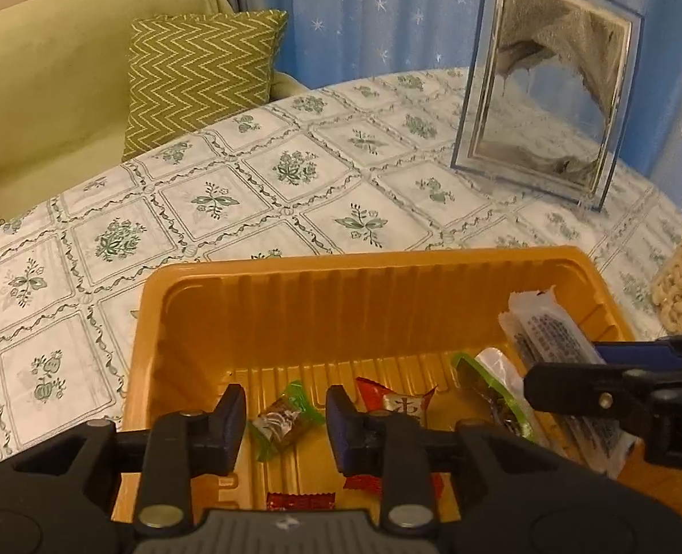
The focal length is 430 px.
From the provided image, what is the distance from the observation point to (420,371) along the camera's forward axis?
0.256 metres

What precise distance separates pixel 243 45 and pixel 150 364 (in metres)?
0.835

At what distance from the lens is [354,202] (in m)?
0.360

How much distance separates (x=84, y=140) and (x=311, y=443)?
109.8 cm

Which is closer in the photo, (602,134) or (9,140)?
(602,134)

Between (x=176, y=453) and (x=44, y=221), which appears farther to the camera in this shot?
(x=44, y=221)

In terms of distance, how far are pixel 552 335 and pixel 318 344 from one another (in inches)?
5.24

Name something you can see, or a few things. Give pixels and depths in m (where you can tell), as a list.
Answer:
- green-wrapped candy (280, 429): 0.207 m
- red wrapper (300, 500): 0.185 m
- green sofa (11, 89): 0.738 m
- red candy (397, 403)
- green-edged packet (496, 386): 0.218 m
- zigzag cushion (200, 72): 0.814 m

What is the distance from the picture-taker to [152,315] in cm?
19.0

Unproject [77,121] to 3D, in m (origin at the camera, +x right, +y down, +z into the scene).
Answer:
(-0.678, -0.420, 0.910)

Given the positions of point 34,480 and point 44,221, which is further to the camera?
point 44,221

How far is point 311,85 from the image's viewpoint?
1.073 meters

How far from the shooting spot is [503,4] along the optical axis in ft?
1.012

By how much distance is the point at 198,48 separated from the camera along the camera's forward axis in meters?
0.798

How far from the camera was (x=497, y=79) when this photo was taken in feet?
1.135

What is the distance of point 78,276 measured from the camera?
27.9 cm

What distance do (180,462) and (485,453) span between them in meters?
0.062

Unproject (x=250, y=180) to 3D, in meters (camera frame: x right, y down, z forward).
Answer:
(-0.081, -0.089, 0.376)
